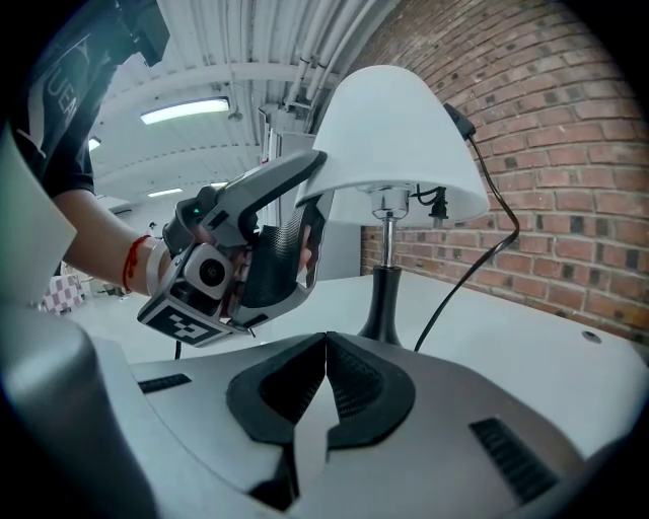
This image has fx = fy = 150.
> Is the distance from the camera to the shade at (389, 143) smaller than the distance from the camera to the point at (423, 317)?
yes
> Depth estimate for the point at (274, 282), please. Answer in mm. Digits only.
117
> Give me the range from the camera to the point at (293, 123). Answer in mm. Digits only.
1744
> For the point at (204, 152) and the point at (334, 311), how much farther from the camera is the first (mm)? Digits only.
2023
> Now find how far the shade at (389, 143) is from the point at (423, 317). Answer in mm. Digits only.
344
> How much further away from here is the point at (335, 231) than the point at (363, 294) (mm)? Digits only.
432
